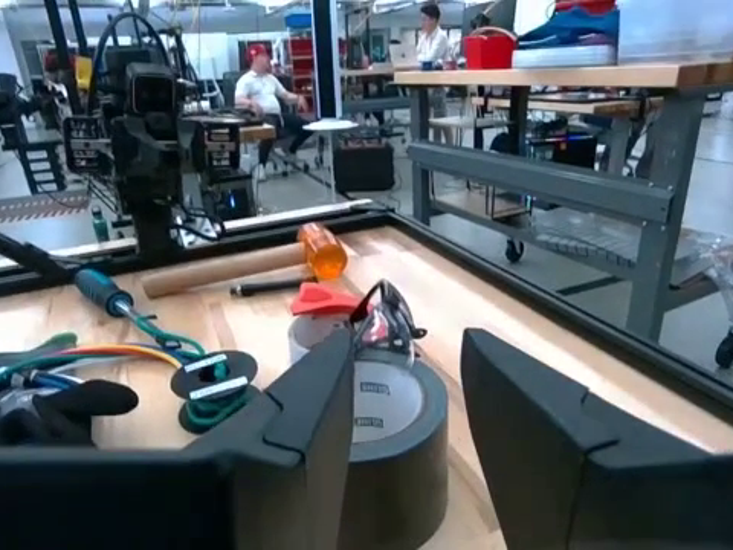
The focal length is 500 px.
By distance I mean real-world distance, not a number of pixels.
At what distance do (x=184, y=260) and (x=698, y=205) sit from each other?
341.7 centimetres

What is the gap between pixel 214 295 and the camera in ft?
1.999

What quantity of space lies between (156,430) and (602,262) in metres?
1.435

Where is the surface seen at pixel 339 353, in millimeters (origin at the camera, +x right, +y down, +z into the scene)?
(-5, 14, 89)

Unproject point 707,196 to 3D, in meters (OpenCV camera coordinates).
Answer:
(2.268, -0.523, 3.297)

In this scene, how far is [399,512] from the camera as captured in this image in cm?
25.9

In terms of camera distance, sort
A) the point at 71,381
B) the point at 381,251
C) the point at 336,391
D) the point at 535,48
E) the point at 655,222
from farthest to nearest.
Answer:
the point at 535,48, the point at 655,222, the point at 381,251, the point at 71,381, the point at 336,391

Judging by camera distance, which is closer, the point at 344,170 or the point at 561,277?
the point at 561,277

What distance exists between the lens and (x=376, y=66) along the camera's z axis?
15.841 feet

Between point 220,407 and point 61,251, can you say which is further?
point 61,251

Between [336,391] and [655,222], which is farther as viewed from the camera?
[655,222]

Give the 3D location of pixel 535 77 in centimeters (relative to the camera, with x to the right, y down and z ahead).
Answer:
(48.3, -56.7, 141.8)

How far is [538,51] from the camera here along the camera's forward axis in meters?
1.397

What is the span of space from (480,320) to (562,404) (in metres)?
0.454

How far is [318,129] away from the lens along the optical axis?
322.9 centimetres

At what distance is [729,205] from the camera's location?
3.103m

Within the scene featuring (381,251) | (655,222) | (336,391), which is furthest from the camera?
(655,222)

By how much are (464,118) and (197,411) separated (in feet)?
6.603

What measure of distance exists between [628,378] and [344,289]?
1.054 feet

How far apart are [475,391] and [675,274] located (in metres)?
1.493

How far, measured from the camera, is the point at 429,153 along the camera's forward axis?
2079 mm

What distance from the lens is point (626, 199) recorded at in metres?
1.317

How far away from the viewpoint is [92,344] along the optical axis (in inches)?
20.19
